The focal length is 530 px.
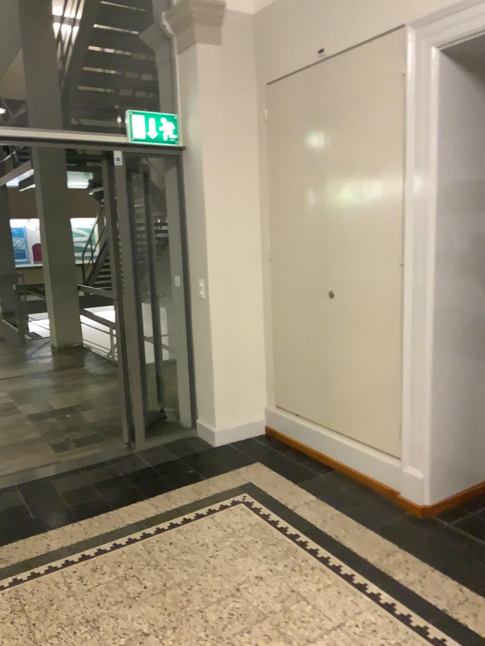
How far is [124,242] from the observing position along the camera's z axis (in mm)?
3863

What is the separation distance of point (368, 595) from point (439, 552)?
19.2 inches

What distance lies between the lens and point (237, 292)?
385 cm

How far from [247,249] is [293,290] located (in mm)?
481

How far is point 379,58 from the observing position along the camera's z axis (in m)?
2.83

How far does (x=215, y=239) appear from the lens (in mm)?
3686

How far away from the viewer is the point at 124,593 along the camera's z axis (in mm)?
2318

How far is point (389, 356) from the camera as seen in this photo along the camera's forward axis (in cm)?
301

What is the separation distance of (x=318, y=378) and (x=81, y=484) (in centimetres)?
165

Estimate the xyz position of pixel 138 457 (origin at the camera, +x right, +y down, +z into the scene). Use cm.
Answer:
(-71, 98, 372)

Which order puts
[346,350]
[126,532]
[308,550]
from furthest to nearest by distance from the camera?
[346,350] > [126,532] > [308,550]

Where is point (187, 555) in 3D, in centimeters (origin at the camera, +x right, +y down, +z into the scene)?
(-26, 115, 257)

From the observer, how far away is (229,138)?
3637 mm

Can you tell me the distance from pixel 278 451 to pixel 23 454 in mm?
1825

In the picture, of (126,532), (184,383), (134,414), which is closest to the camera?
(126,532)

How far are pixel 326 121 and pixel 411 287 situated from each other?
3.84ft

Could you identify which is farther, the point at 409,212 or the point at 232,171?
the point at 232,171

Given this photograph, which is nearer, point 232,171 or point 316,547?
point 316,547

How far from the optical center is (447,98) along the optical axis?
2648mm

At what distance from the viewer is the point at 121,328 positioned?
4074 millimetres

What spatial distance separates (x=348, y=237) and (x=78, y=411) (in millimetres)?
2933

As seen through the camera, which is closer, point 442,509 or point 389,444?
point 442,509

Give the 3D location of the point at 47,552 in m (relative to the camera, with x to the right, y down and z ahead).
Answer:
(-0.95, 1.16, 2.62)
